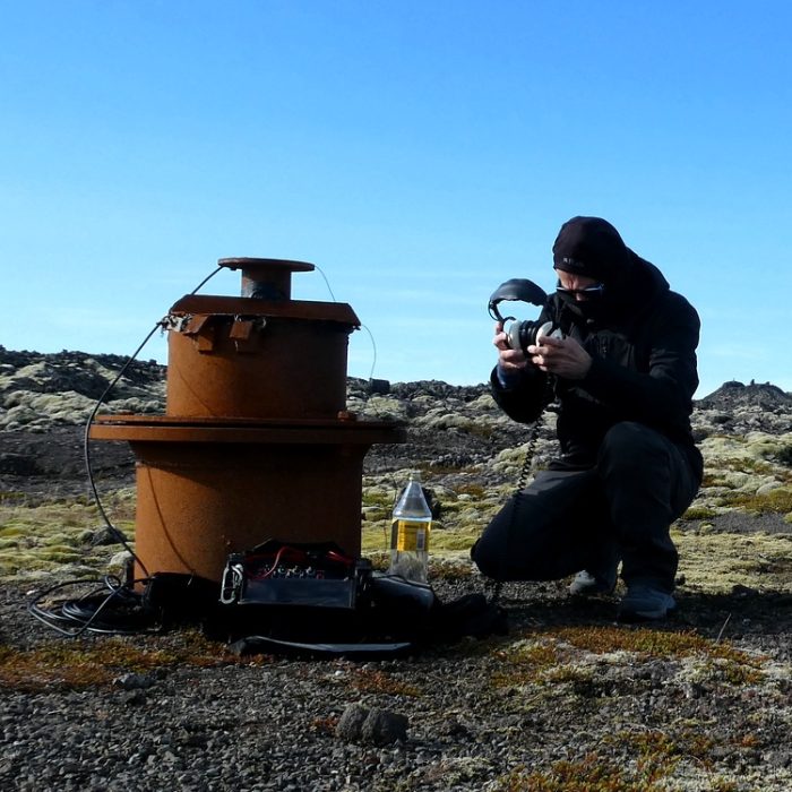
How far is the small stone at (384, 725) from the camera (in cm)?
371.7
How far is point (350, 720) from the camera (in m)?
3.781
